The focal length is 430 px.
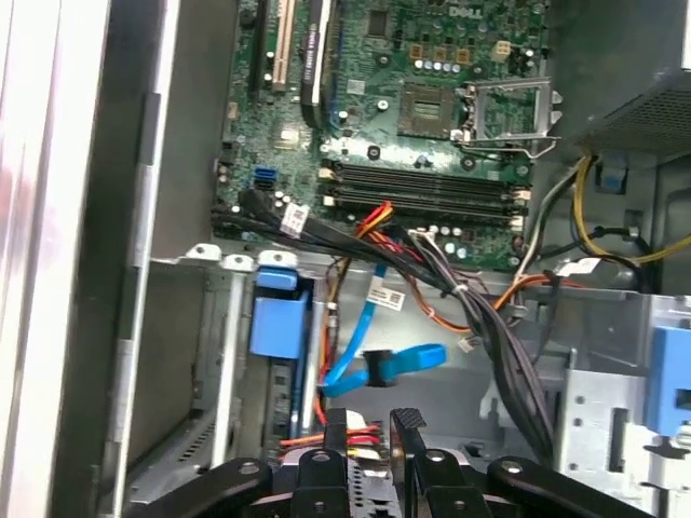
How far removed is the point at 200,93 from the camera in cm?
27.9

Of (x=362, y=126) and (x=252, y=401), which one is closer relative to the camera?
(x=252, y=401)

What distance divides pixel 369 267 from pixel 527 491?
254 millimetres

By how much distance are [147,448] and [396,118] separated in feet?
0.941

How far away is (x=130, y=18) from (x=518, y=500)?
0.733 feet

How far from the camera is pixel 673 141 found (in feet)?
0.924

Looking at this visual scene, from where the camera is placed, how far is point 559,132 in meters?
0.308

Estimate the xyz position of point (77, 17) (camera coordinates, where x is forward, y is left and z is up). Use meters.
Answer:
(0.360, 0.226, 0.209)

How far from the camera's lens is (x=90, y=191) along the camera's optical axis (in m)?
0.179

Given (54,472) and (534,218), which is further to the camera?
(534,218)

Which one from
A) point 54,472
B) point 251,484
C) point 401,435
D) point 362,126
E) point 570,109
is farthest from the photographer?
point 362,126

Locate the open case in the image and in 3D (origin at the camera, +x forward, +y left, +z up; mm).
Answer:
(373, 426), at (218, -15, -83)

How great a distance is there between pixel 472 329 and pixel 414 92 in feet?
0.626

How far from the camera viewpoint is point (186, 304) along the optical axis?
1.012 ft

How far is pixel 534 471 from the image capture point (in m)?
0.105

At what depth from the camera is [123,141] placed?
0.591 feet

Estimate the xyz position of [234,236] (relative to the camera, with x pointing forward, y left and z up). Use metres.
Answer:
(0.338, 0.085, 0.021)

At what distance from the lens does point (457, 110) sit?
1.108 ft
